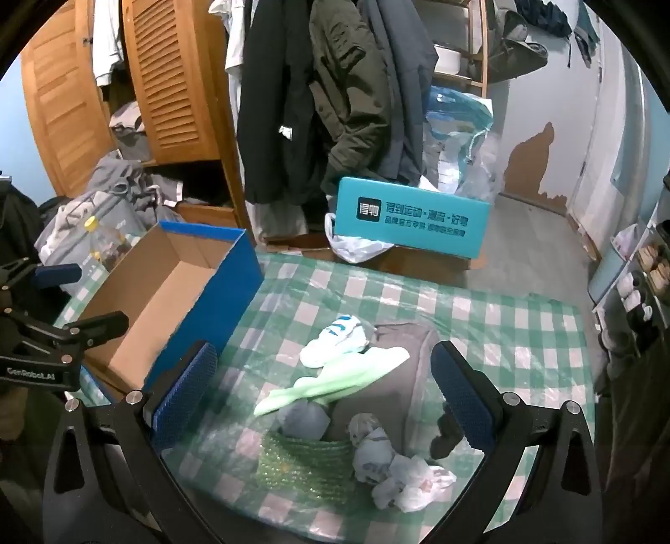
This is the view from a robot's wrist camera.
When the surface at (513, 279) and the surface at (336, 175) are compared by distance to the camera, the closer is the surface at (336, 175).
The camera is separated from the surface at (427, 257) by 59.0 centimetres.
The direct distance between the surface at (427, 257) and the surface at (503, 262) works out to 65.1 centimetres.
